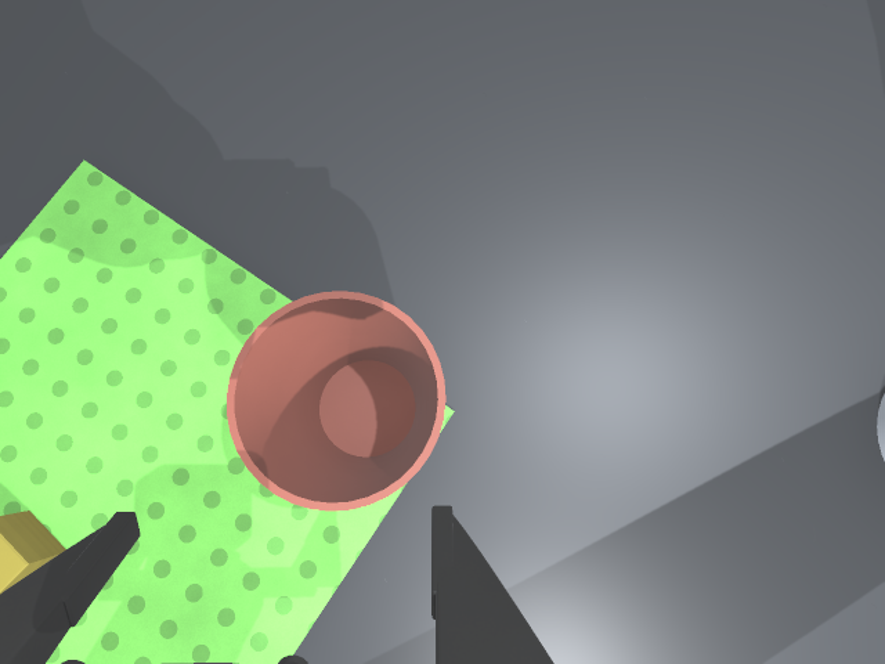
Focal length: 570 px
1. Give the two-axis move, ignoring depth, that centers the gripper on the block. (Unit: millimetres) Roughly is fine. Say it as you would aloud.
Left: one hundred sixty-three millimetres and down: ninety-seven millimetres
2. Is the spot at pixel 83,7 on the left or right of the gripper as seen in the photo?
Left
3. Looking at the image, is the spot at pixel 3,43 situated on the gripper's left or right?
Left
